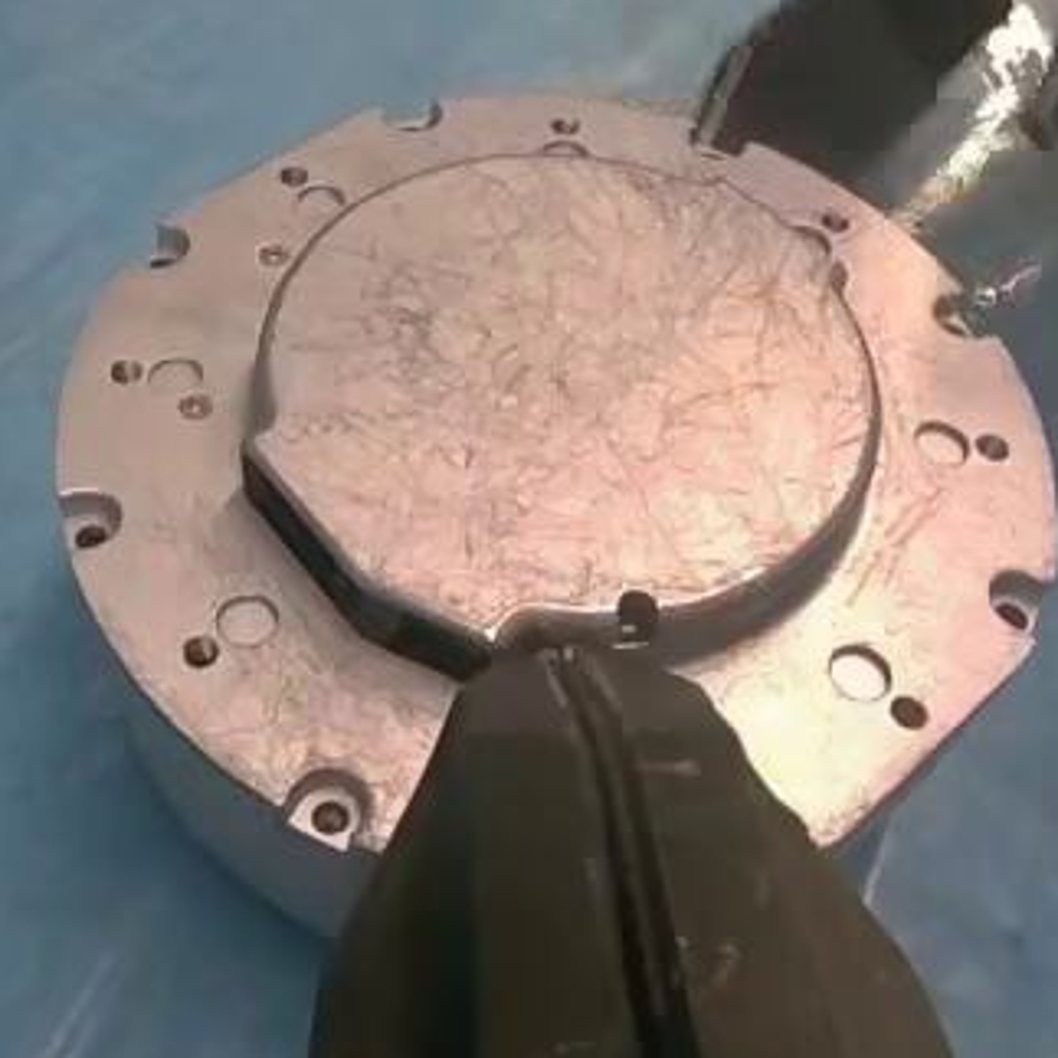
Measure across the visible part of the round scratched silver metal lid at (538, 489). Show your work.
Physical size: about 9.2 cm
Edges: (78, 565), (1031, 409)
Apparent size = sqrt((1031 - 78)^2 + (565 - 409)^2) = 966 px
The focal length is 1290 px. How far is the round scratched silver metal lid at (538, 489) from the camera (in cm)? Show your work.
Distance from the camera = focal length * physical size / apparent size = 1290 * 9.2 / 966 = 12.3 cm
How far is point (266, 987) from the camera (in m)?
0.126
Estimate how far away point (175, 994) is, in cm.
12.4
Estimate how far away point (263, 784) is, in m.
0.101
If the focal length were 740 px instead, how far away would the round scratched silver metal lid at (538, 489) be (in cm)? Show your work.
Distance from the camera = focal length * physical size / apparent size = 740 * 9.2 / 966 = 7.0 cm
